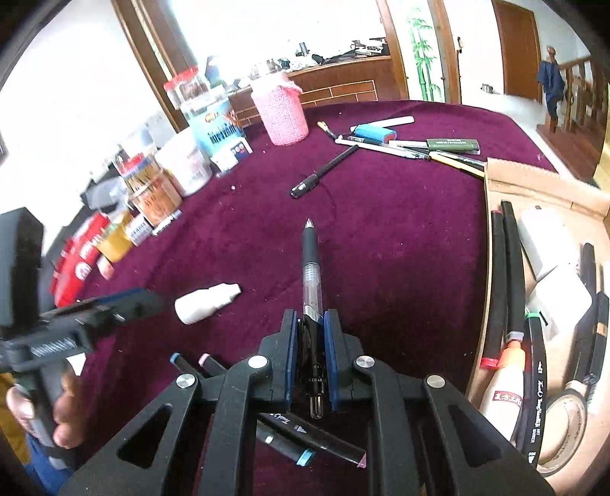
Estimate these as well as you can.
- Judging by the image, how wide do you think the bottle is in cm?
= 2.5
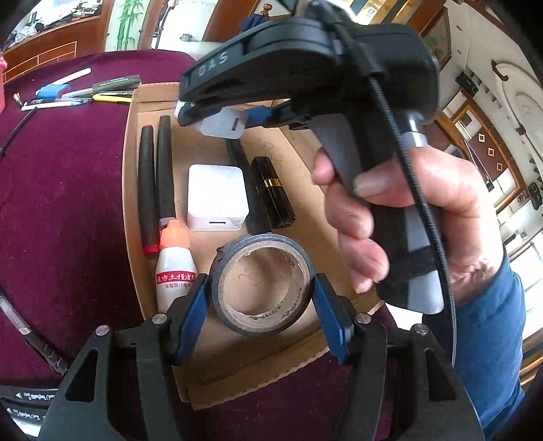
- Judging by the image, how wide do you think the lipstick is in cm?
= 2.3
